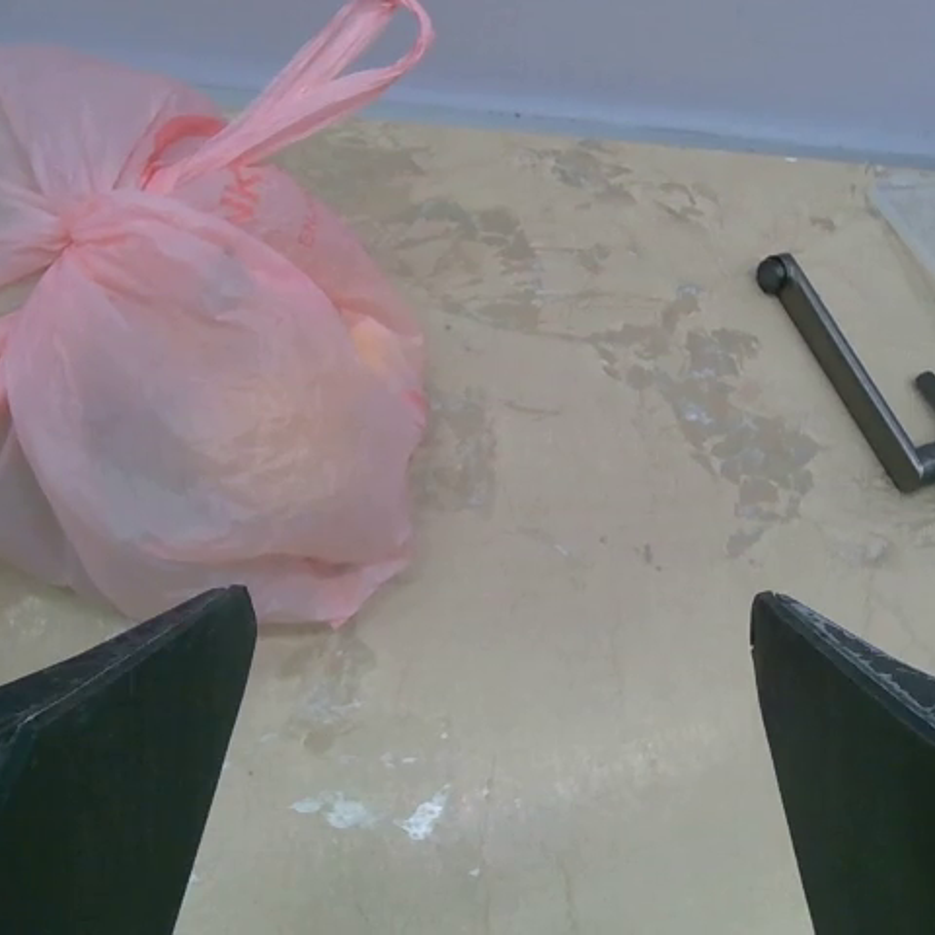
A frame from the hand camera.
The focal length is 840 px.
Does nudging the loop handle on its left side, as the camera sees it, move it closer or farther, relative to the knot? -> Farther.
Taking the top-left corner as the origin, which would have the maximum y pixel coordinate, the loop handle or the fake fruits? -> The fake fruits.
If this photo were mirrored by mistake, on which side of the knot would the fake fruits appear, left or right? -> Left.
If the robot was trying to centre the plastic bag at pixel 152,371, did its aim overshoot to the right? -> Yes.
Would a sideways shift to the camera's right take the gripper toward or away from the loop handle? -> Away from.
